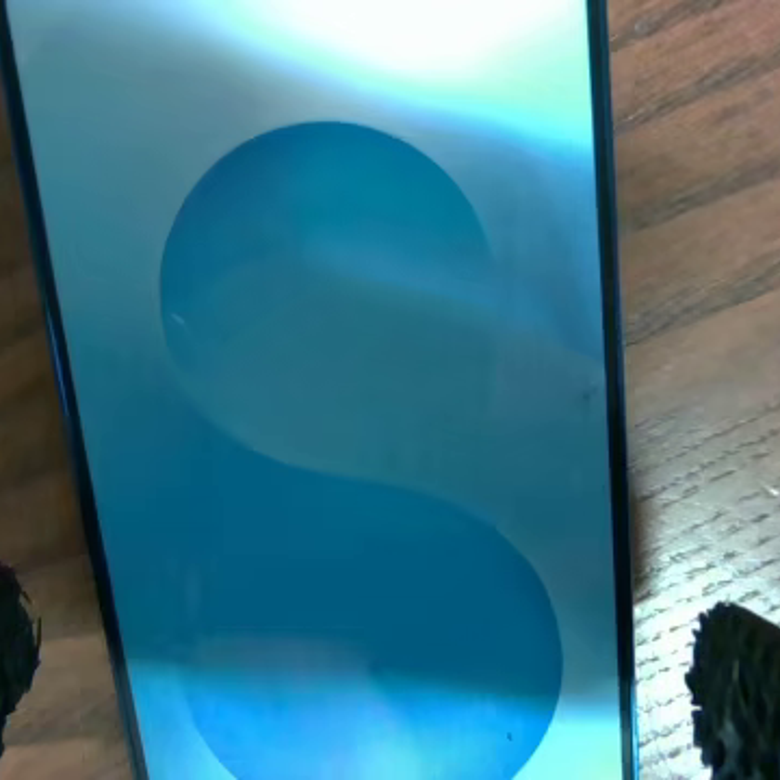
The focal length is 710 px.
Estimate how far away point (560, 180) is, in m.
0.093
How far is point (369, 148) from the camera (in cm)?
9.0
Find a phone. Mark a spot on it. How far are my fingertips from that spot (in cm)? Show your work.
Where the fingertips would meet: at (356, 640), depth ~ 9.5 cm
Phone: at (317, 165), depth ~ 9.0 cm
Ahead = object depth - fingertip depth = 9.0 - 9.5 = -0.5 cm
Right of the fingertips ~ -0.5 cm
Down from the fingertips ~ -6.3 cm
Straight-line distance = sqrt(ahead**2 + right**2 + down**2) = sqrt((-0.5)**2 + (-0.5)**2 + (-6.3)**2) = 6.3 cm
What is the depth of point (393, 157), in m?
0.090
